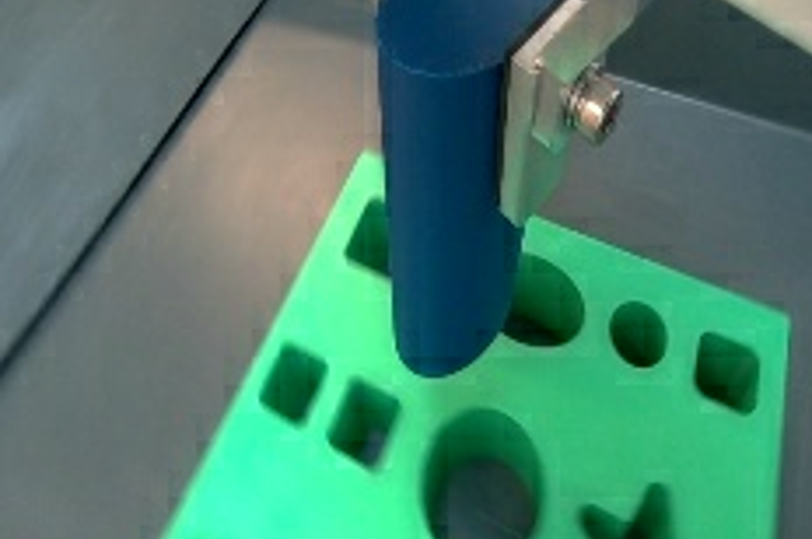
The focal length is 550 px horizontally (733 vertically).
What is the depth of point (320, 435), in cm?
24.7
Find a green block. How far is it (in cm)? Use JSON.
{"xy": [635, 407], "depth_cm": 24.2}
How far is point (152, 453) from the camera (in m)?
0.30
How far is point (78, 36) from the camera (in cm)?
38.2
